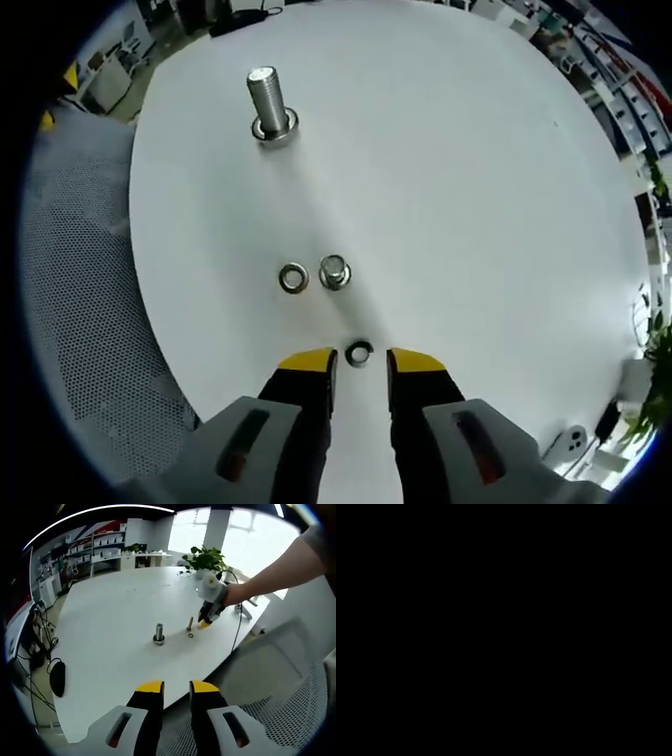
the potted plant at x=204, y=557 depth: 0.802 m
viewer distance to the small stud at x=190, y=623: 0.372 m
camera range to the spot at x=160, y=626: 0.294 m
the large bolt at x=158, y=634 depth estimate: 0.307 m
the spot at x=164, y=618 to the spot at x=258, y=590 depth separation: 0.199 m
depth of the spot at x=222, y=657: 0.332 m
straight-line distance the small stud at x=190, y=623 to the potted plant at x=204, y=557: 0.792 m
